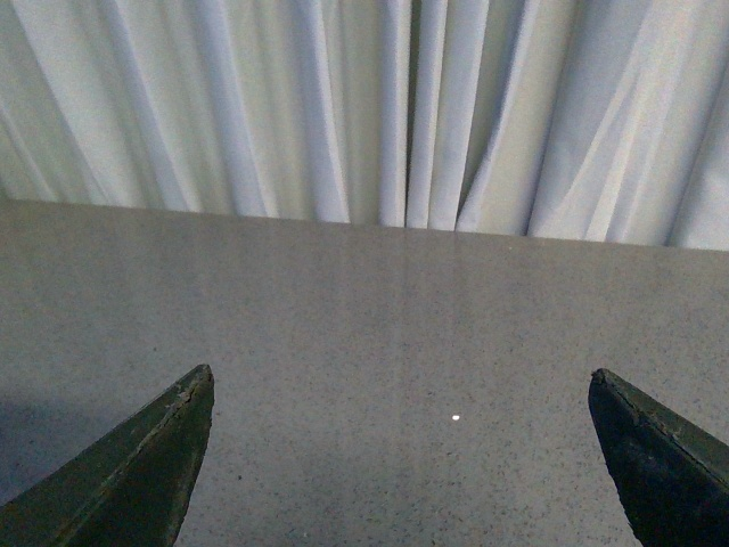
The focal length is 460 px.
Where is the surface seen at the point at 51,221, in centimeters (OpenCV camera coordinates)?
(-51.7, -9.5, 74.2)

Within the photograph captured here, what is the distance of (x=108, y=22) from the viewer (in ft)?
2.023

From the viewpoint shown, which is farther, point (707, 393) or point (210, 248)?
point (210, 248)

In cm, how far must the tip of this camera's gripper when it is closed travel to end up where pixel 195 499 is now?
29.9

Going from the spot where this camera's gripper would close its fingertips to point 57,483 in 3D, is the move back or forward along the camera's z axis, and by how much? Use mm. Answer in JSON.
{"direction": "back", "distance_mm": 36}

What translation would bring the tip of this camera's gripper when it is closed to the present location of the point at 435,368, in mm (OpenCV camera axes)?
(61, 64, 338)

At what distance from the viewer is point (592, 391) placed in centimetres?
9.9

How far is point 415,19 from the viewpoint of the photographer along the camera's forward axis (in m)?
0.531

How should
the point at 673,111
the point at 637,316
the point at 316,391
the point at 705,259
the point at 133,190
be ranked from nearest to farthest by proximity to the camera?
the point at 316,391, the point at 637,316, the point at 673,111, the point at 705,259, the point at 133,190

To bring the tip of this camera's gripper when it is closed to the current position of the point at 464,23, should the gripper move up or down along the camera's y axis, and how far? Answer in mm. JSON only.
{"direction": "up", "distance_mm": 307}

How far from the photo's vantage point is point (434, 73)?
544 mm

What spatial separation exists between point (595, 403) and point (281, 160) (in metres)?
0.667

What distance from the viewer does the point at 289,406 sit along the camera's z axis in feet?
1.321

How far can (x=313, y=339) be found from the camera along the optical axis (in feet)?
1.577

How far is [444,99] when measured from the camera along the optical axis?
0.564 meters

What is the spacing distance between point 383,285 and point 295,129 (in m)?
0.276

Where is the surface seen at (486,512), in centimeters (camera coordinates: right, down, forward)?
(8.6, 16.5, 31.8)

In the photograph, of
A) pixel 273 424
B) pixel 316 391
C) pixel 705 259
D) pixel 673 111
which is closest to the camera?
pixel 273 424

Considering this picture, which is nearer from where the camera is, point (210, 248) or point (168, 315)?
point (168, 315)

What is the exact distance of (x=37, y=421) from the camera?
0.395 m

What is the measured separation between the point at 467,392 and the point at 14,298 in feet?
1.813

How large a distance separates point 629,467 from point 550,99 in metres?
0.567

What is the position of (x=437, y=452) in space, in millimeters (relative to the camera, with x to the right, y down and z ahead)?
(58, 138, 359)

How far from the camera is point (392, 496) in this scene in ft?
1.079

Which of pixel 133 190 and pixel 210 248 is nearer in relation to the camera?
pixel 210 248

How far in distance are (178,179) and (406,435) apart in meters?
0.576

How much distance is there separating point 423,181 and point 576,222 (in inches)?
8.58
